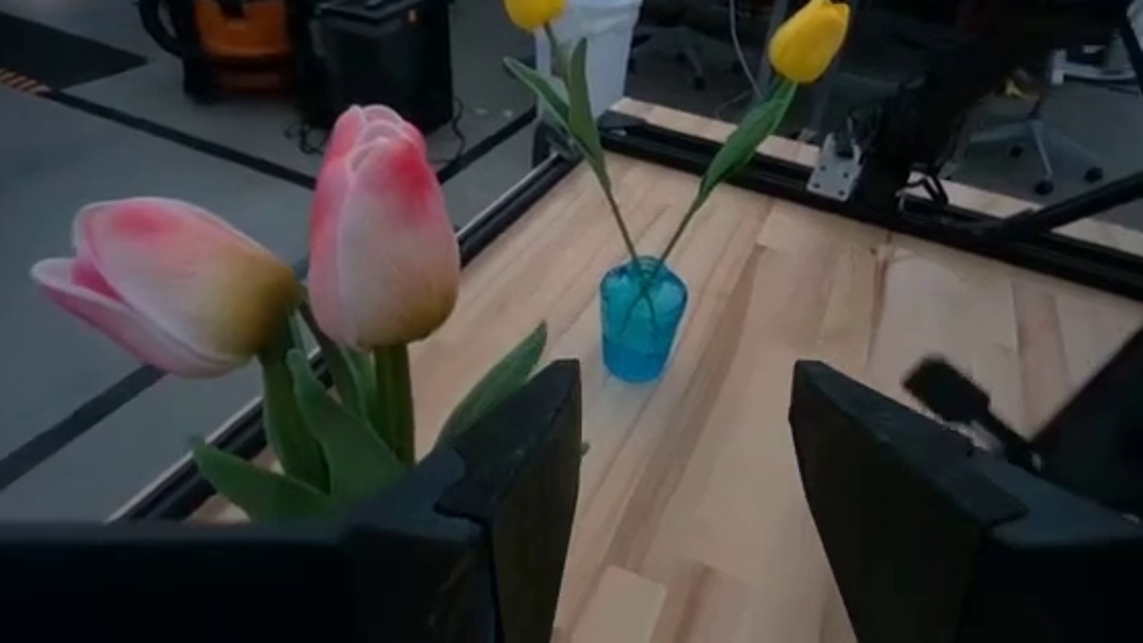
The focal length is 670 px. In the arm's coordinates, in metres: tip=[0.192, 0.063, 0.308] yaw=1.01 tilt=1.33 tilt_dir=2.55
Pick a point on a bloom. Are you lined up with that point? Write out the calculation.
Bloom: pixel (173, 283)
Spot straight below the gripper: below the image
Gap right in the image ≈ -0.110 m
Gap up in the image ≈ 0.037 m
Image right, in the arm's axes = (cos(yaw), sin(yaw)) = (cos(1.01), sin(1.01)) = (0.532, 0.847)
Image up, in the arm's axes = (-sin(yaw), cos(yaw)) = (-0.847, 0.532)
Move = gap right × image right + gap up × image up = -0.110 × (0.532, 0.847) + 0.037 × (-0.847, 0.532) = (-0.090, -0.073) m
New position = tip + move = (0.192, 0.063) + (-0.090, -0.073) = (0.102, -0.010) m
Length of the move = √((-0.090)² + (-0.073)²) = 0.116 m
Lined up (within 0.02 m)? 0.116 ≥ 0.02, so no
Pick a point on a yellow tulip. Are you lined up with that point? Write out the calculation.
Yellow tulip: pixel (801, 50)
Spot straight below the gripper: below the image
Gap right in the image ≈ 0.080 m
Gap up in the image ≈ 0.281 m
Image right, in the arm's axes = (cos(yaw), sin(yaw)) = (cos(1.01), sin(1.01)) = (0.532, 0.847)
Image up, in the arm's axes = (-sin(yaw), cos(yaw)) = (-0.847, 0.532)
Move = gap right × image right + gap up × image up = 0.080 × (0.532, 0.847) + 0.281 × (-0.847, 0.532) = (-0.195, 0.217) m
New position = tip + move = (0.192, 0.063) + (-0.195, 0.217) = (-0.003, 0.280) m
Length of the move = √((-0.195)² + 0.217²) = 0.292 m
Lined up (within 0.02 m)? 0.292 ≥ 0.02, so no
